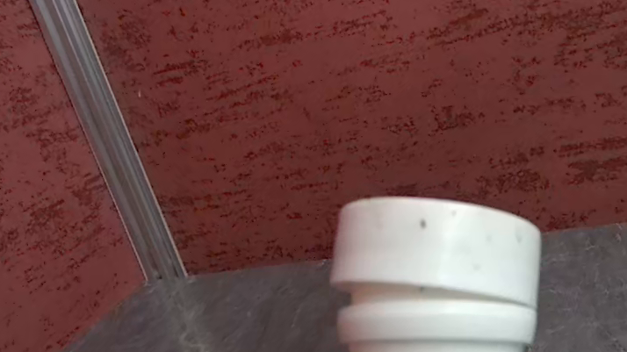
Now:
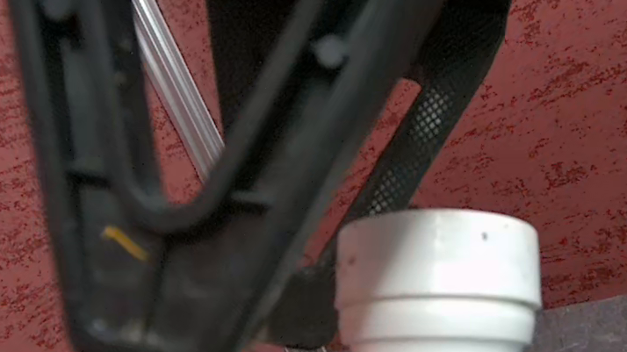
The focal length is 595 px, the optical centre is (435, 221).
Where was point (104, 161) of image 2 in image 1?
moved
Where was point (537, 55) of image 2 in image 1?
out of view
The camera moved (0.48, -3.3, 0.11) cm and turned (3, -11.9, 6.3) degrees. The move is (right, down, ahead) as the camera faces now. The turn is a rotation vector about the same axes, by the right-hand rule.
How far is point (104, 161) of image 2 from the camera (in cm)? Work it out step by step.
Same point in image 1: it moved, so can't triangulate
Depth ≈ 5.6 cm
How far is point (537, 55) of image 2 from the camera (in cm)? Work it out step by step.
Same point in image 1: out of view, so can't triangulate
Depth ≈ 58.2 cm
